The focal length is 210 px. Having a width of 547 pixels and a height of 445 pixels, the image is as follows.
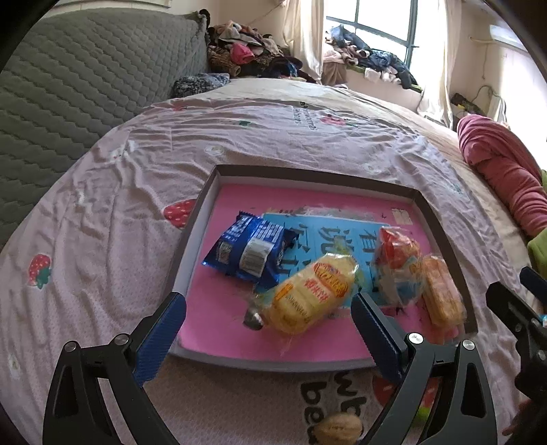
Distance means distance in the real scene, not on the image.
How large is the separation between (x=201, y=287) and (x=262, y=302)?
0.061 m

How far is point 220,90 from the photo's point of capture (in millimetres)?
831

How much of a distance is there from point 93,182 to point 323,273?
1.324ft

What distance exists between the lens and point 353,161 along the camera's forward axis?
0.337 m

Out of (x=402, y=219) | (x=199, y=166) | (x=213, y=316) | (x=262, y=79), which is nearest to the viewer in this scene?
(x=213, y=316)

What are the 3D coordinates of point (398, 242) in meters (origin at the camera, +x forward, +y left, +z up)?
(0.163, -0.114, -0.007)

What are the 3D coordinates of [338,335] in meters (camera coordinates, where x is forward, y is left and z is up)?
(0.160, -0.058, -0.086)

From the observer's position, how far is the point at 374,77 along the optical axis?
1.757 meters

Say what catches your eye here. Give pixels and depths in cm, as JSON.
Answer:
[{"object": "blue biscuit packet", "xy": [251, 249], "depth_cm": 18.2}, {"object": "yellow cracker pack", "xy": [309, 294], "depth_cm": 15.5}]

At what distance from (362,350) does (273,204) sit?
19.0 cm

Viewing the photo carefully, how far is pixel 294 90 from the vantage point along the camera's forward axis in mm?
870

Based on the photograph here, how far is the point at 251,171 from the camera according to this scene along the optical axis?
26.9 cm

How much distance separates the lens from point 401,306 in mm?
163

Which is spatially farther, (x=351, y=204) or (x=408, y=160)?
(x=408, y=160)

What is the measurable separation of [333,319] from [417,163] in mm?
421

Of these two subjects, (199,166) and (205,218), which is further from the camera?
(199,166)

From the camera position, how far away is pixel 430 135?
66.7 centimetres

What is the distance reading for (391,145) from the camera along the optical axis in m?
0.419
